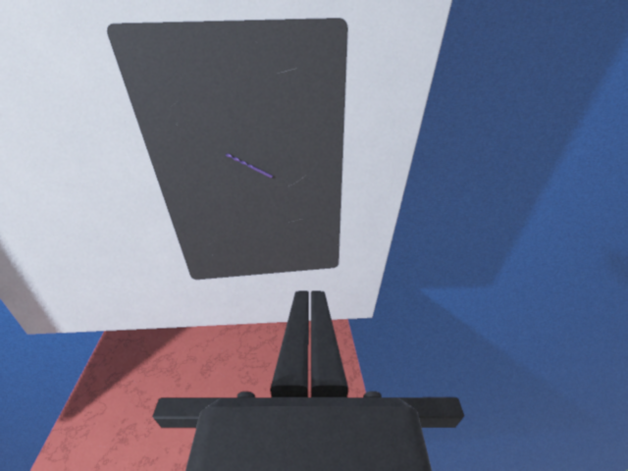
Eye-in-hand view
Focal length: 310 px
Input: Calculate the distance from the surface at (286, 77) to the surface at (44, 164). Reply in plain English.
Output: Measured point to point, the surface at (286, 77) and the surface at (44, 164) are 11.7 in apart.
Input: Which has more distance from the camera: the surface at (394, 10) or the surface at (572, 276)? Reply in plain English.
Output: Of the surface at (572, 276) and the surface at (394, 10), the one sitting further away is the surface at (572, 276).
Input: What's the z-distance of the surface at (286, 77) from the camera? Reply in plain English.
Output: In this image, the depth of the surface at (286, 77) is roughly 13.2 in.
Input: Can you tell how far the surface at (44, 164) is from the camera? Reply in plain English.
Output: The distance from the camera to the surface at (44, 164) is 14.2 in.
